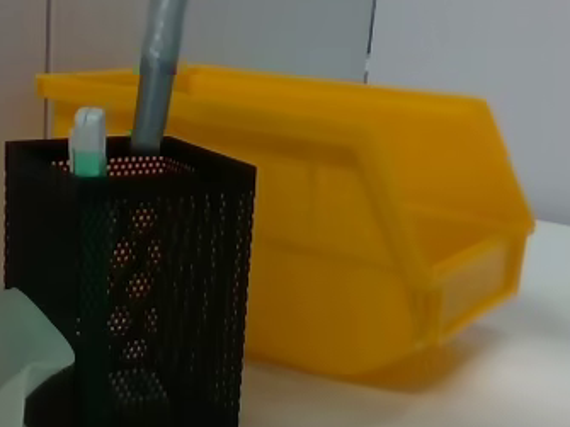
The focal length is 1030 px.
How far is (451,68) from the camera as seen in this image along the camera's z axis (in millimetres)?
873

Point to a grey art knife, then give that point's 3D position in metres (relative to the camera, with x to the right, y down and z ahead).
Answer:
(159, 28), at (-0.049, -0.072, 0.401)

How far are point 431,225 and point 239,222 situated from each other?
198 mm

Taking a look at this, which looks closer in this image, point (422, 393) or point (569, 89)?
point (422, 393)

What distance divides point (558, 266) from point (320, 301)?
0.294 m

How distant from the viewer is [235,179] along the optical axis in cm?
37.0

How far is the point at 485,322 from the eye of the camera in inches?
22.64

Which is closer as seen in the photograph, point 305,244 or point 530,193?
point 305,244

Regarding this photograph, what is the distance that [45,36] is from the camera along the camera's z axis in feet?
1.804

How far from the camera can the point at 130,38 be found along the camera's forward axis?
61.3 cm

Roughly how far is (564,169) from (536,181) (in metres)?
0.023

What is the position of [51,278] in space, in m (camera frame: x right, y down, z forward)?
(-0.082, 0.023, 0.360)

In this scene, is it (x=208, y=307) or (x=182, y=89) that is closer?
(x=208, y=307)

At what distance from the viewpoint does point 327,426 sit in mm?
425

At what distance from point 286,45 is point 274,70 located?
2.3 centimetres

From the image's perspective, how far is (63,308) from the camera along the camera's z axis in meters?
0.352

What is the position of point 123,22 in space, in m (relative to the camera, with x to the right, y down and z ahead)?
(-0.095, -0.112, 0.605)

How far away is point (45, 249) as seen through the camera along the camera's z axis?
0.362 metres
